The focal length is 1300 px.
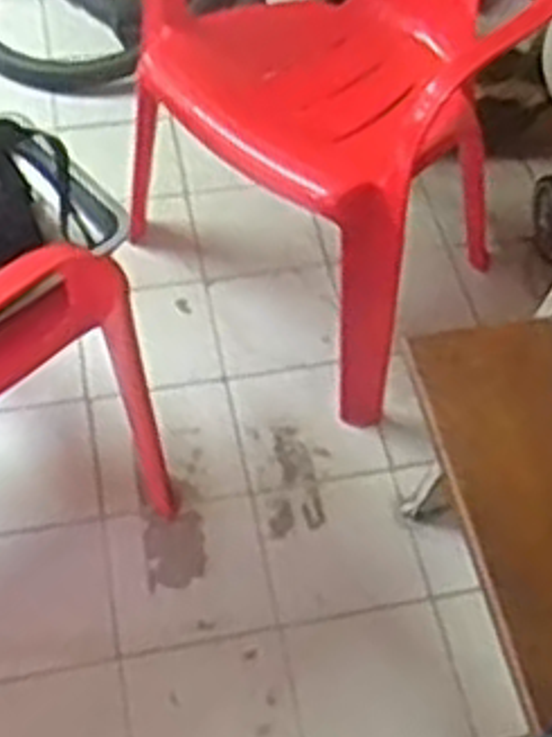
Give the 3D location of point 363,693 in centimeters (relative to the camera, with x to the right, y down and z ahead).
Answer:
(10.4, 37.6, 157.3)

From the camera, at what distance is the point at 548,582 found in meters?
1.260

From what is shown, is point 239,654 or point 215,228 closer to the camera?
point 239,654

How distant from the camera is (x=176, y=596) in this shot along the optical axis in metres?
1.646

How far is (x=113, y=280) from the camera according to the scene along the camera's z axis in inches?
54.65

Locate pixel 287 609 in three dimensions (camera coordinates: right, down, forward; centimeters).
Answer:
(1.5, 29.1, 163.8)

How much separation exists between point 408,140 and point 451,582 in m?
0.552

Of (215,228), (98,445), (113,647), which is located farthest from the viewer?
(215,228)

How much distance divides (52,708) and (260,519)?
343 millimetres

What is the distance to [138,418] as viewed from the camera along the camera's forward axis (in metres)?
1.586

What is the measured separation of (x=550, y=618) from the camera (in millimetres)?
1242

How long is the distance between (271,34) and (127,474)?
2.035ft

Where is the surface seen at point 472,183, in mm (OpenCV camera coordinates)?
(280, -263, 1828)

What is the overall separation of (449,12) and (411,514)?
672 millimetres

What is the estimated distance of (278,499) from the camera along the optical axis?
1.733m

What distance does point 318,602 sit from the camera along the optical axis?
1.642m

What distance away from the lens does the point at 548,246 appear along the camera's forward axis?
1949mm

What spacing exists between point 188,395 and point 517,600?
0.696 m

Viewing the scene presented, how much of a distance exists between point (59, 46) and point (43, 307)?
1.019 m

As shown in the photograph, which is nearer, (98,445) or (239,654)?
(239,654)

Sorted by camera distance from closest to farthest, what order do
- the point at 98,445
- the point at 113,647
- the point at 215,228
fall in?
the point at 113,647 < the point at 98,445 < the point at 215,228

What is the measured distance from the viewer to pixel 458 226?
2000 millimetres
